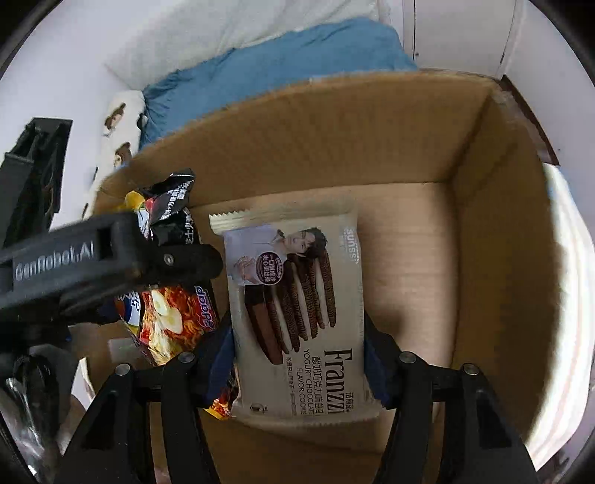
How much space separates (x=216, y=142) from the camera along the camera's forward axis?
137mm

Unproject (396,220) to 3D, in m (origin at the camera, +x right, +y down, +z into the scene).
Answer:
(0.079, -0.024, 0.165)

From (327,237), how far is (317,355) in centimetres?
5.1

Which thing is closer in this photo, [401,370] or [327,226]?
[401,370]

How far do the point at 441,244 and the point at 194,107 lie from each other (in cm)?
110.0

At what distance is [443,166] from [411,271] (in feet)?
0.27

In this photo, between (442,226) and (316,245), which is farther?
(442,226)

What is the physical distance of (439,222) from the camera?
153 mm

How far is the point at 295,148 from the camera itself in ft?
0.47

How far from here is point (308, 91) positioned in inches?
3.72

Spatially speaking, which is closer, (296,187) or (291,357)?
(291,357)

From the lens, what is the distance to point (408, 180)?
163 mm

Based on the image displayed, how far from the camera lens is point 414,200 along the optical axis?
0.16m

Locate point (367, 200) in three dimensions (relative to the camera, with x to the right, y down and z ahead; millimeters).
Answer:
(59, -40, 175)

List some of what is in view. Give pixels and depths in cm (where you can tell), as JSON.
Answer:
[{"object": "cartoon-print pillow", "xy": [119, 123], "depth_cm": 79.1}, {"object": "beige Franzzi chocolate cookie pack", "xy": [298, 309], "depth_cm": 9.4}, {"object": "striped white cover", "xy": [573, 279]}, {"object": "blue sheet", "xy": [279, 63], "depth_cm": 75.0}]

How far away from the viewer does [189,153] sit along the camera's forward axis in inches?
5.81

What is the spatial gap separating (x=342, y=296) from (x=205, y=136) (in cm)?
12.8

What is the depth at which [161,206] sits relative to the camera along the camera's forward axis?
0.12m
